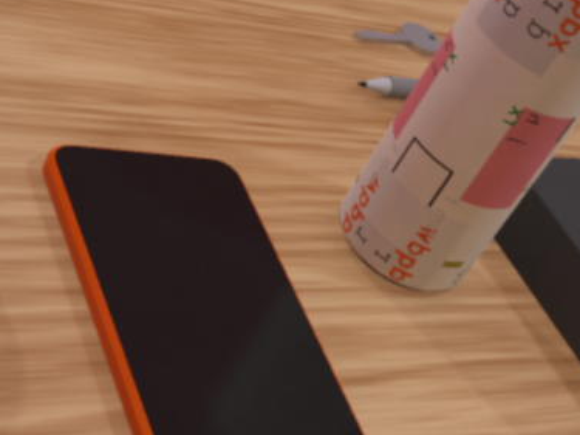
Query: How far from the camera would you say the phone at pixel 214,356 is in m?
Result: 0.392
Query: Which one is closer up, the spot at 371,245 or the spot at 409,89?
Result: spot at 371,245
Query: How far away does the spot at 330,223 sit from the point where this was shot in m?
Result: 0.484
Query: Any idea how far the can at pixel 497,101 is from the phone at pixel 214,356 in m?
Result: 0.123
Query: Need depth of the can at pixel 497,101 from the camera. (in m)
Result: 0.422
